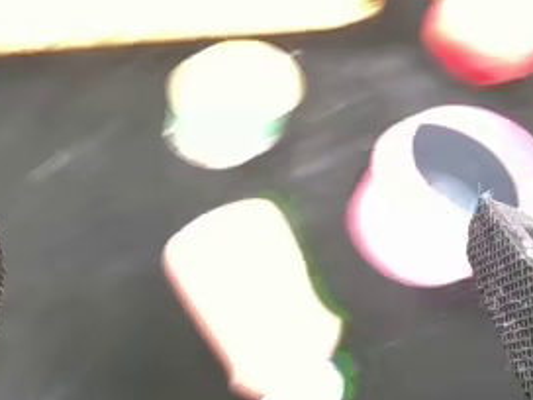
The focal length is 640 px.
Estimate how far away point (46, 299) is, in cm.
31.9
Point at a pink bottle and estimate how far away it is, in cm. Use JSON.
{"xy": [251, 308], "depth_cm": 30.5}
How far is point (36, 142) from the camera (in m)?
0.371
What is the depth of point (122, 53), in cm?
41.9
